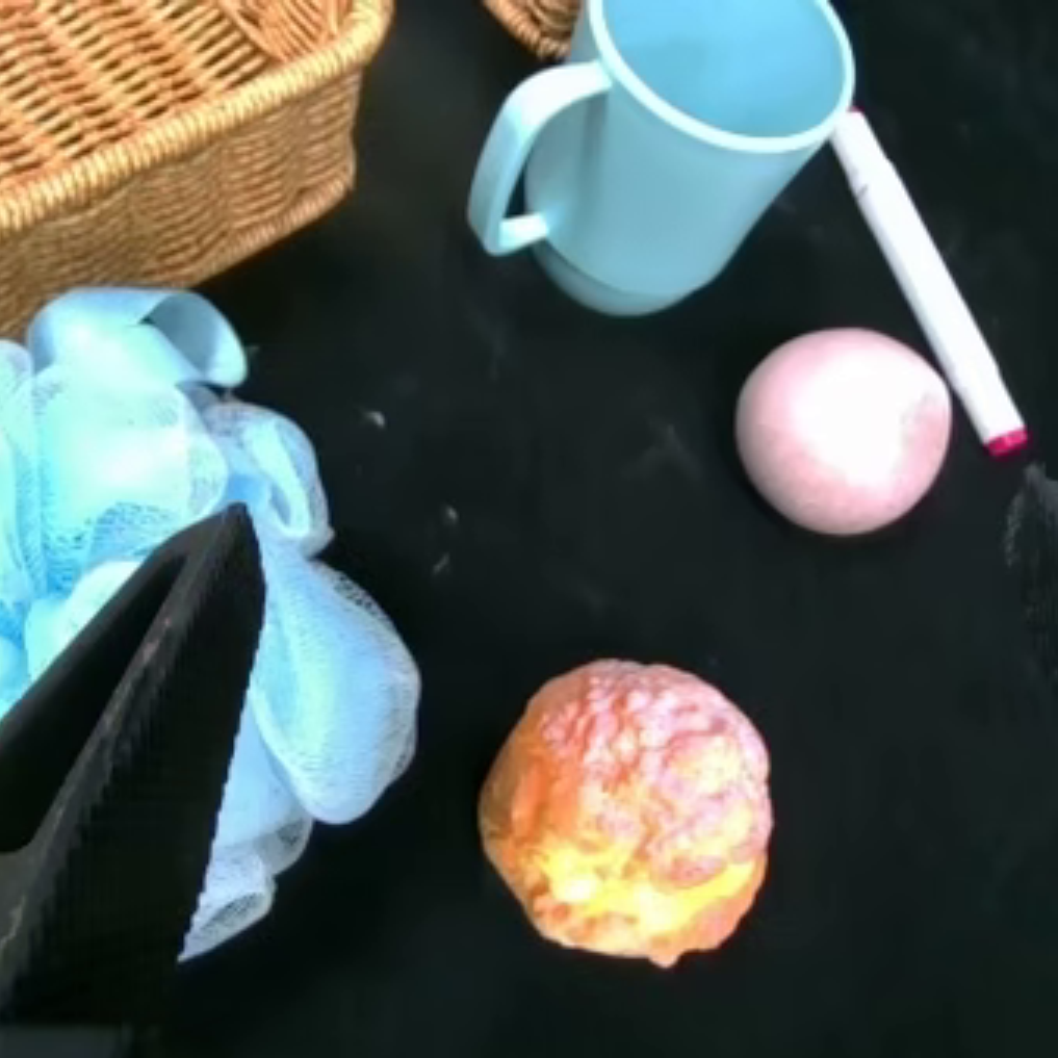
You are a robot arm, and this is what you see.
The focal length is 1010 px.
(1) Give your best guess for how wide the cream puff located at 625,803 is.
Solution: 73 millimeters
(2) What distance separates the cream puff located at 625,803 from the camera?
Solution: 236 millimeters
